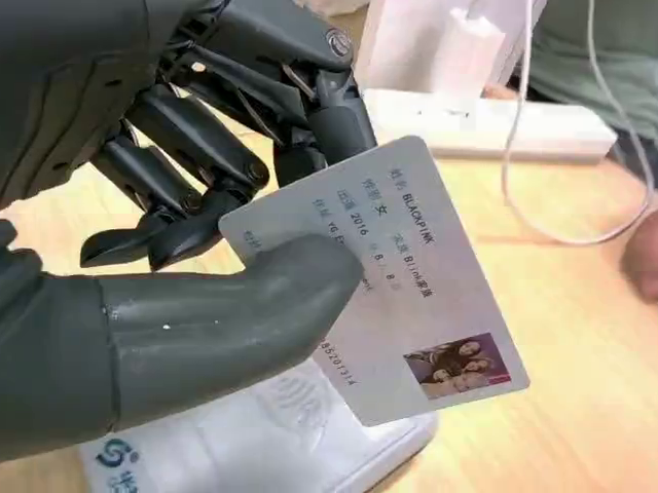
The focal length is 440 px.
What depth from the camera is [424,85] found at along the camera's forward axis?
37.0 centimetres

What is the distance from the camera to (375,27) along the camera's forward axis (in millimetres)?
326

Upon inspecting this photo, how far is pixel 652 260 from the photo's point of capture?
0.952ft

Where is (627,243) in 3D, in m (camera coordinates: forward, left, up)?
(0.315, -0.214, 0.002)

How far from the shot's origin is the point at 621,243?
0.320 m

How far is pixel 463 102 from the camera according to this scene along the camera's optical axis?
0.365 m

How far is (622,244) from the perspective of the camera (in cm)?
31.9

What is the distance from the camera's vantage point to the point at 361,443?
0.531 feet

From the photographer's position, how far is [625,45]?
0.500m

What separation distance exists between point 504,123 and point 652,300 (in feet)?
0.551

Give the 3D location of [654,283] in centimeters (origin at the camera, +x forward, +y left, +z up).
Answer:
(28.4, -21.1, -2.4)

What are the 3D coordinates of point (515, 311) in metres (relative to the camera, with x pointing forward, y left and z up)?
(0.253, -0.107, -0.038)

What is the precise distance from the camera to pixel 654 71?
0.503 m
